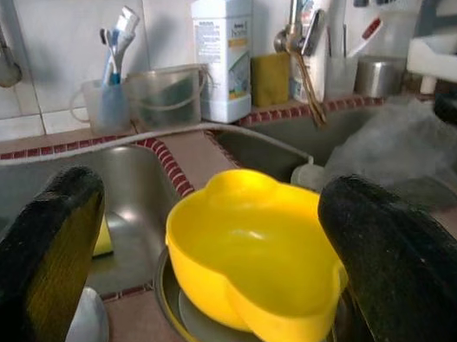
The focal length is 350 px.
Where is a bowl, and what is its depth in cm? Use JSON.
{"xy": [259, 254], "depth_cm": 24.2}
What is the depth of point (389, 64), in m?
0.638
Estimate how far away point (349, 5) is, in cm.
65.9
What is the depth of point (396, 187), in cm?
55.5
